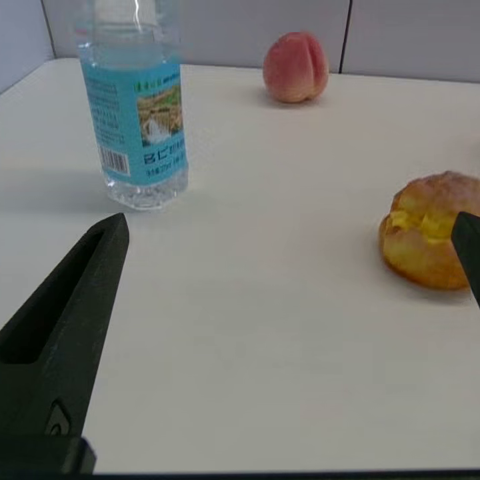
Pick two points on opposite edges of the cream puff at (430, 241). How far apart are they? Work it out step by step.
Real size ≈ 7.8 cm
Edges: (407, 279), (472, 176)
Size in the image = √((472 - 407)² + (279 - 176)²) = 122 px
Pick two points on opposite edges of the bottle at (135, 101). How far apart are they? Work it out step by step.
Real size ≈ 6.2 cm
Edges: (89, 108), (181, 96)
Size in the image = √((181 - 89)² + (108 - 96)²) = 93 px
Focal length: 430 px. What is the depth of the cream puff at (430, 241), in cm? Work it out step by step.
Distance from the camera = focal length · real size / size in the image = 430 · 7.8 / 122 = 27.5 cm
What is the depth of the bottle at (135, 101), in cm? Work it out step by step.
Distance from the camera = focal length · real size / size in the image = 430 · 6.2 / 93 = 28.7 cm
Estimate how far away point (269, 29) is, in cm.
58.0
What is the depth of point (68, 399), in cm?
7.9
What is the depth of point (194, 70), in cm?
59.3
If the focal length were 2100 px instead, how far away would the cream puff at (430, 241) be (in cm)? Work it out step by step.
Distance from the camera = focal length · real size / size in the image = 2100 · 7.8 / 122 = 134.3 cm
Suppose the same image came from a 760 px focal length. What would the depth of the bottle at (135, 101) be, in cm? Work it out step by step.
Distance from the camera = focal length · real size / size in the image = 760 · 6.2 / 93 = 50.7 cm
